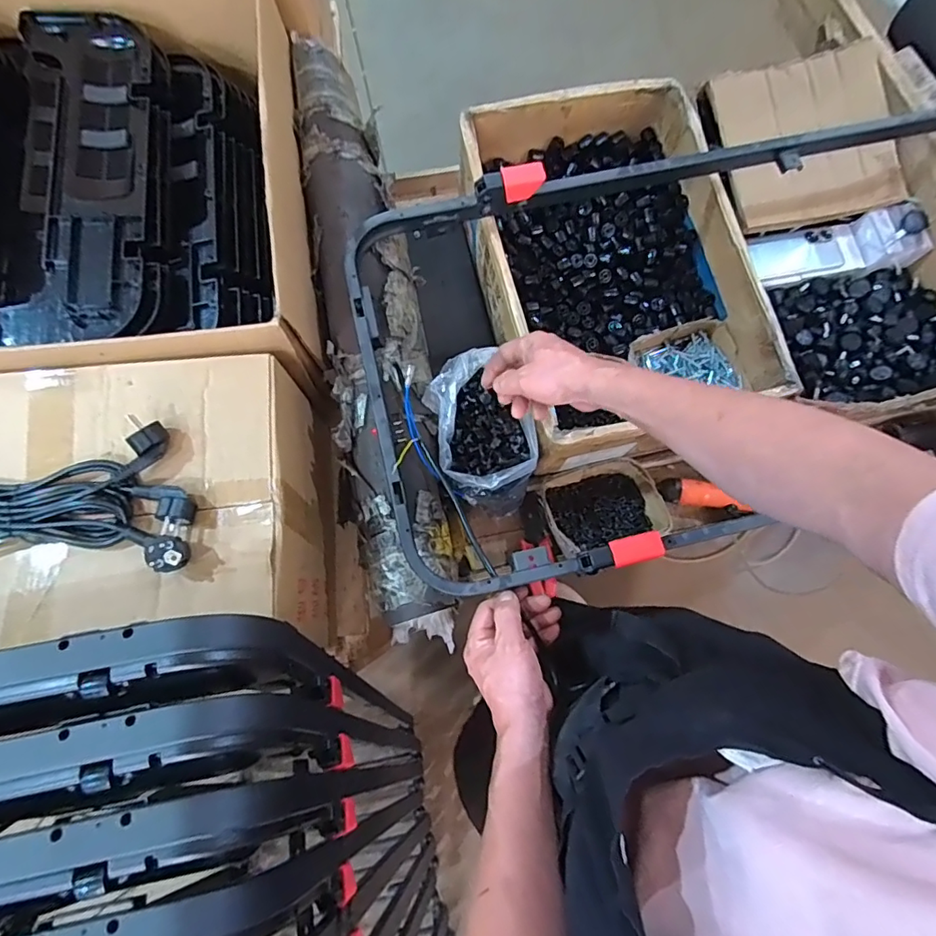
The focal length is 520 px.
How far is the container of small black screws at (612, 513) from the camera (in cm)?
78.5
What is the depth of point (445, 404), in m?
0.650
